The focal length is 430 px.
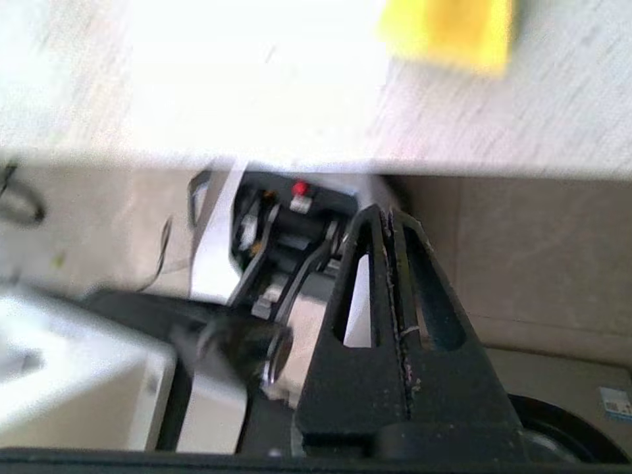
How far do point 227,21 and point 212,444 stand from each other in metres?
0.349

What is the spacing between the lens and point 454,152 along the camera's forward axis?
0.210 m

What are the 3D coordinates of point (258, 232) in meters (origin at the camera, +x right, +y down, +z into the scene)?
(-0.168, -0.016, 1.284)

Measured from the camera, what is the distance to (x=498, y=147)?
0.661ft

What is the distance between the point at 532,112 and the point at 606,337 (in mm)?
1320

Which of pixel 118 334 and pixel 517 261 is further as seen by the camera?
pixel 517 261

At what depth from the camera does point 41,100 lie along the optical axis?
28.0cm

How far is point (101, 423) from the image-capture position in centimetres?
37.6

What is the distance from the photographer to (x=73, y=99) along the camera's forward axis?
0.891ft

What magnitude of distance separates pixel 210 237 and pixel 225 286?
19.8cm

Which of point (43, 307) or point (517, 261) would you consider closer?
point (43, 307)

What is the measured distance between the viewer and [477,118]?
199 millimetres

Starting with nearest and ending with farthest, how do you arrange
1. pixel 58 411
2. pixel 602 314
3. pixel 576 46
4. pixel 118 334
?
pixel 576 46
pixel 58 411
pixel 118 334
pixel 602 314

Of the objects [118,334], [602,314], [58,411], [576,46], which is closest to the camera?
[576,46]

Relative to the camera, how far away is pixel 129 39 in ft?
0.789

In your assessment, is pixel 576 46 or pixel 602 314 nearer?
pixel 576 46

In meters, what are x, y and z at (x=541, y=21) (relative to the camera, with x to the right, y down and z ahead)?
(0.096, -0.092, 0.173)

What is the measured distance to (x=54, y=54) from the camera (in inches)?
10.31

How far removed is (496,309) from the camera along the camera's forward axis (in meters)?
1.306

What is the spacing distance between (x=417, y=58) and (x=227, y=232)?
1146 millimetres

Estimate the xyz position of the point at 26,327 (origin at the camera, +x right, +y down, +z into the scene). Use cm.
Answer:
(-29.0, 9.1, 44.6)

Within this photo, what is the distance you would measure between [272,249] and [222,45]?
102.3cm

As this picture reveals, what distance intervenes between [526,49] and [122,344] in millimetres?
440
